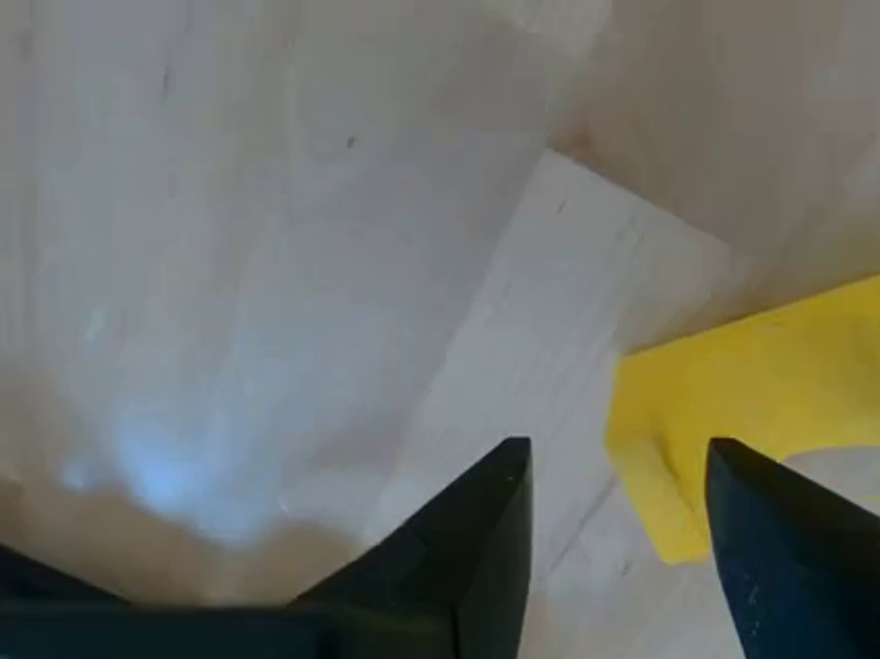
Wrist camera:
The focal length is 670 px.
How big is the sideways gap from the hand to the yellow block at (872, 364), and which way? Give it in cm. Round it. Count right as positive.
5
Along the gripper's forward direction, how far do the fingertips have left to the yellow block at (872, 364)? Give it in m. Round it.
0.01
